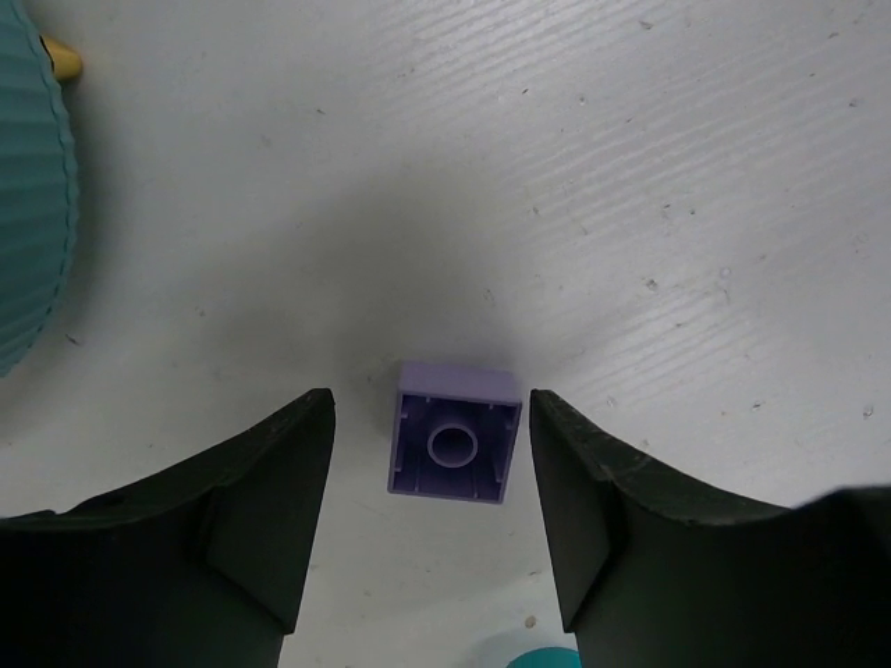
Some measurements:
Q1. gripper aperture needed for the small purple brick seen at [455, 425] in metres? No need to be exact. Leave out the unit.
A1. 0.03

Q2. If I'm looking through this camera, how far away is the small purple brick seen at [455, 425] in metres? No need to be exact. Leave out the unit.
A2. 0.14

